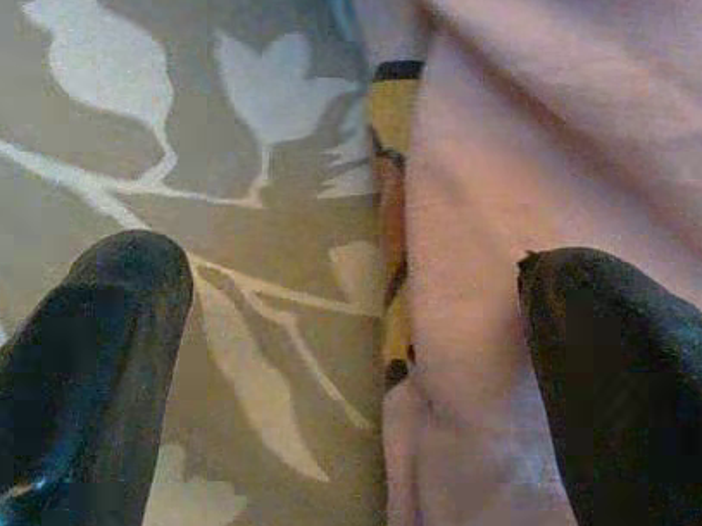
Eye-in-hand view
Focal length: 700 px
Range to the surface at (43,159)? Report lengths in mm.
approximately 129 mm
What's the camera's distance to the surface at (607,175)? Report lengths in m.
approximately 0.106 m
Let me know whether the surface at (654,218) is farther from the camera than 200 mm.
no
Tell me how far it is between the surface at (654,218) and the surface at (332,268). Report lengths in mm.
approximately 58 mm
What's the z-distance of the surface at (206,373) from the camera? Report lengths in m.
approximately 0.125 m
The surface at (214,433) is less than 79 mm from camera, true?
no
